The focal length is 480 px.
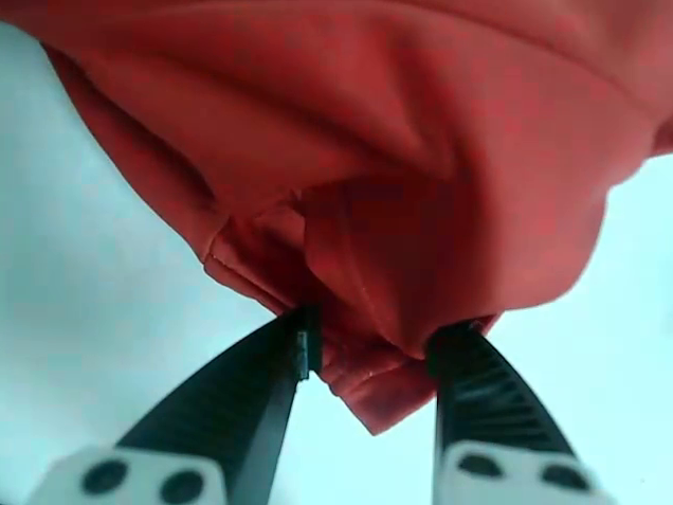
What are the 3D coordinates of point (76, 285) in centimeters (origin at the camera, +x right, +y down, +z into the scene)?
(-8.9, 1.1, 16.7)

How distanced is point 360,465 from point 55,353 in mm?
127

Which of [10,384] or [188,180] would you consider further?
[10,384]

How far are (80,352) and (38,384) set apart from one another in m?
0.027

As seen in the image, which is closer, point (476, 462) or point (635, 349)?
point (476, 462)

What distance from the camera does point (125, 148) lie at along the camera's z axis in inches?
5.30

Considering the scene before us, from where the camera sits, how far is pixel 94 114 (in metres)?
0.133

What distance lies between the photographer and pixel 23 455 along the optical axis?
20.8 centimetres

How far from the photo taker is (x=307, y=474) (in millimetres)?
205

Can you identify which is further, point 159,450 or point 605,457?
point 605,457

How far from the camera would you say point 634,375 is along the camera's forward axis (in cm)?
17.1

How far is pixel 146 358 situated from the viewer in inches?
7.09

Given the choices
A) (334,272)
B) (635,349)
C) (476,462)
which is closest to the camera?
(476,462)

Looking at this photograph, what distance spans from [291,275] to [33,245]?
3.52 inches

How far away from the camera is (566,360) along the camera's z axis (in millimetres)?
170

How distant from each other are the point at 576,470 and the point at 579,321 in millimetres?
101

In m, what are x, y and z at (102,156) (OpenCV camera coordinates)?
(-0.070, -0.029, 0.144)

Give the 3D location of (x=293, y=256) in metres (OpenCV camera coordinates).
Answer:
(-0.013, 0.001, 0.140)

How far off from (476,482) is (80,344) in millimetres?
158

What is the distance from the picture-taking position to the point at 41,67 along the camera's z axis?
0.437ft

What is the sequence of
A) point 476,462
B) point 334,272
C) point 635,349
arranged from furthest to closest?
point 635,349 > point 334,272 > point 476,462

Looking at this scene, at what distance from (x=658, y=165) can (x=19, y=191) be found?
7.57 inches

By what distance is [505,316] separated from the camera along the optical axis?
0.534ft
